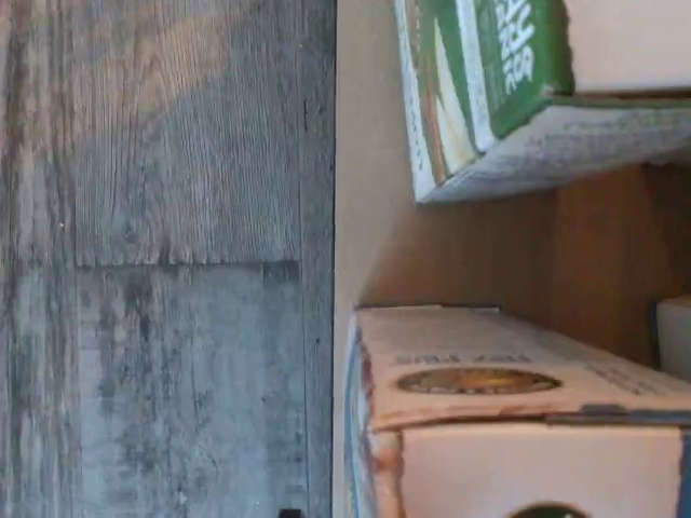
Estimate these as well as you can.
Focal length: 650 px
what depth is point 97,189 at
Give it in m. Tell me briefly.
From where the picture was taken, point 97,189 is about 0.384 meters away.

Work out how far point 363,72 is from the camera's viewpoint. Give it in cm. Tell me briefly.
The z-distance from the camera to point 363,72 is 29.8 centimeters.

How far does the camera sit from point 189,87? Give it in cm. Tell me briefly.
Point 189,87 has a depth from the camera of 38.2 centimeters.

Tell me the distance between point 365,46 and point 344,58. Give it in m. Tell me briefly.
A straight line from point 365,46 to point 344,58 would be 0.011 meters long.

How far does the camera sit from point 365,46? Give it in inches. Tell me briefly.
The camera sees point 365,46 at a depth of 11.7 inches.

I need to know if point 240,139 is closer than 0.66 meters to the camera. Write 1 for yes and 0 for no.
1

